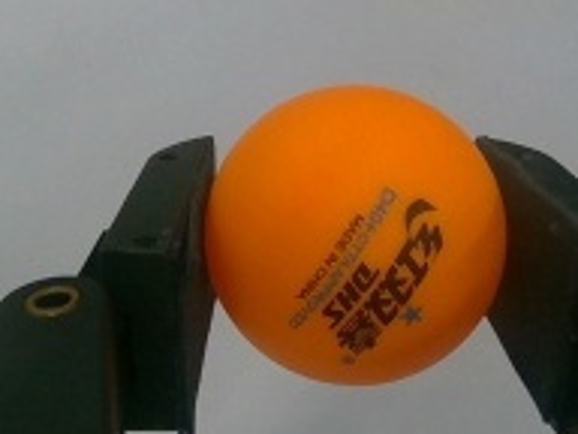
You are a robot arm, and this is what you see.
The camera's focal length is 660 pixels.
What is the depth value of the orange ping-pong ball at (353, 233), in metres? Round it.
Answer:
0.08 metres.
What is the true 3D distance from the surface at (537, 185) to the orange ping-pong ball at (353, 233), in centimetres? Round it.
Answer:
3 centimetres.
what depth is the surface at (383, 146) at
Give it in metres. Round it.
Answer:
0.09 metres.
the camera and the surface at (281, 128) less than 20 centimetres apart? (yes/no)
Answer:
Yes.
